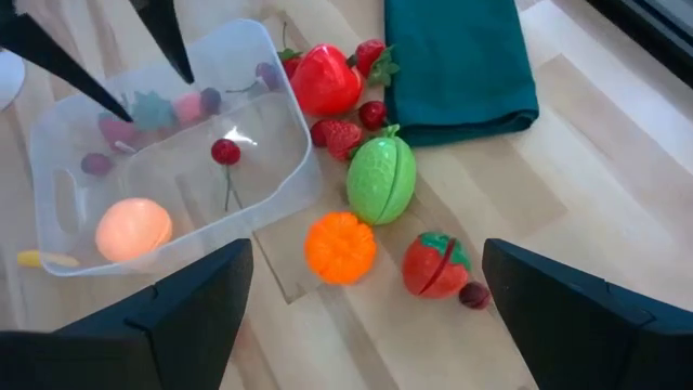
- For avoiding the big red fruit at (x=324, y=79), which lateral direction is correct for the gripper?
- Right.
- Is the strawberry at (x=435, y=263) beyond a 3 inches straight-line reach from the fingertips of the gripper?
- Yes.
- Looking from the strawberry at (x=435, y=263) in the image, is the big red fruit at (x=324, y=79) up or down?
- Up.
